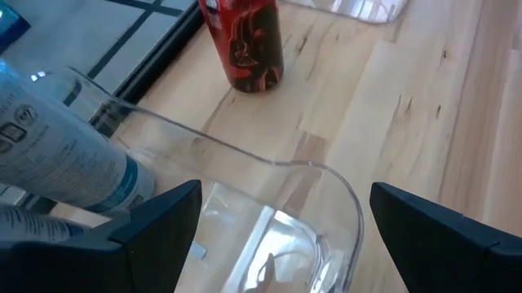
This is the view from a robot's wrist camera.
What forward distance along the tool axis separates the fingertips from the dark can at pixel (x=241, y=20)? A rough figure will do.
0.14 meters.
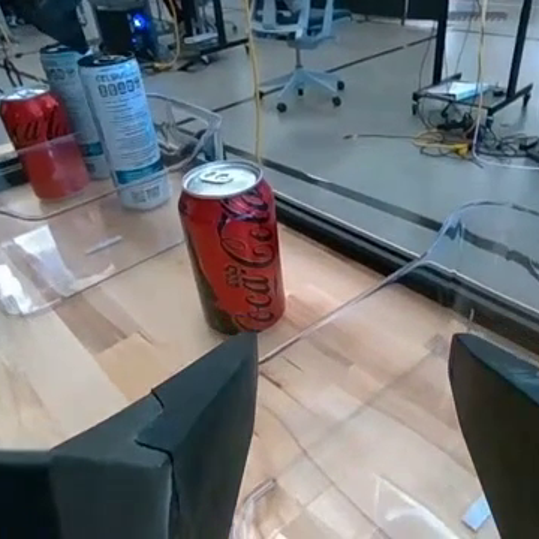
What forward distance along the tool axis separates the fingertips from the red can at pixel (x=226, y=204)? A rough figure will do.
0.21 meters.
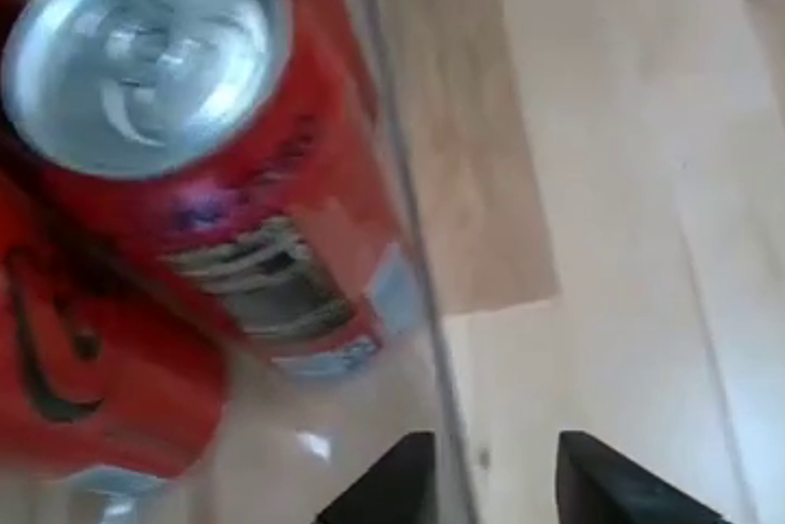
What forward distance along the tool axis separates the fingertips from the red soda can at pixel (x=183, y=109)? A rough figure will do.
0.03 meters.
